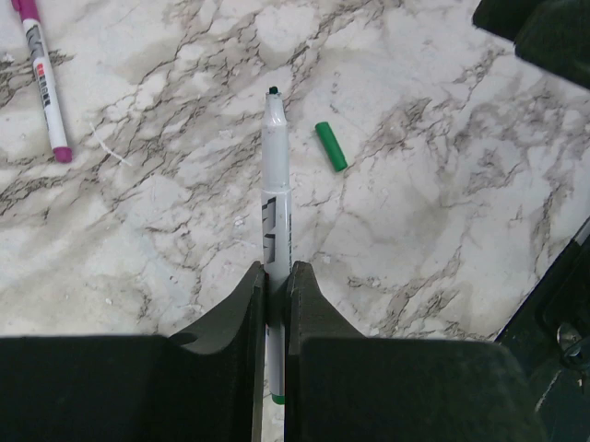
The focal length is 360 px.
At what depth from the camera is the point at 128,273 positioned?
0.759 feet

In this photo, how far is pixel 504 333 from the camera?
322 mm

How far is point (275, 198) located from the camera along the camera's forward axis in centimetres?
11.7

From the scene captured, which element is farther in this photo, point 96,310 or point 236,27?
point 236,27

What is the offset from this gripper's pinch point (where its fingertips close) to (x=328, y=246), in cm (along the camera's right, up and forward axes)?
(3.1, 0.2, 13.3)

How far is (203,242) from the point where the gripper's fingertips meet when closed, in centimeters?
11.8

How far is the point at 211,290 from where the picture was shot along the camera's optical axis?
246mm

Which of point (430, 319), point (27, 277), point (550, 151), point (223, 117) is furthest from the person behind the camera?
point (550, 151)

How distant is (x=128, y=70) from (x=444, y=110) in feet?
0.938

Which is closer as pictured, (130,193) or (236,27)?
(130,193)

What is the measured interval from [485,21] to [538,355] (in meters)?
0.316

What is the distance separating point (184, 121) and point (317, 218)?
0.406 feet

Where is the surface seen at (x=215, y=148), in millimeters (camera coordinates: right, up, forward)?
(-62, 58, 269)

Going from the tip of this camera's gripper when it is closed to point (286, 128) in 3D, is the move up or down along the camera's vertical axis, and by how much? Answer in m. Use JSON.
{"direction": "up", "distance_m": 0.049}

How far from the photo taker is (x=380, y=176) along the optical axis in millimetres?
313

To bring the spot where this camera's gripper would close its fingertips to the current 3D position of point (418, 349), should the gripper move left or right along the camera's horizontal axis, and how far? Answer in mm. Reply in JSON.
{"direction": "right", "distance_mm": 19}

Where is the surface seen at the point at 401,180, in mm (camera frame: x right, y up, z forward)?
(91, 41, 320)

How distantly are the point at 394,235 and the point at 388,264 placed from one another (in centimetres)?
2.6

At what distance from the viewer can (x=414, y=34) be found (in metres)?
0.367

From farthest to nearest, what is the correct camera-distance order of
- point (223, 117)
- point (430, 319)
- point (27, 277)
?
1. point (430, 319)
2. point (223, 117)
3. point (27, 277)

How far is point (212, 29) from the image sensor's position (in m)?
0.291

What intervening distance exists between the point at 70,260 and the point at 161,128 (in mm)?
108

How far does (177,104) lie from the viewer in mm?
267

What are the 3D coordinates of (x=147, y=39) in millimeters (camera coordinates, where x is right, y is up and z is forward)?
(-114, 141, 271)

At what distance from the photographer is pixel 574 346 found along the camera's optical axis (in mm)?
334

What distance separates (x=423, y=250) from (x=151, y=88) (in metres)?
0.252

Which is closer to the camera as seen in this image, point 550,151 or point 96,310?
point 96,310
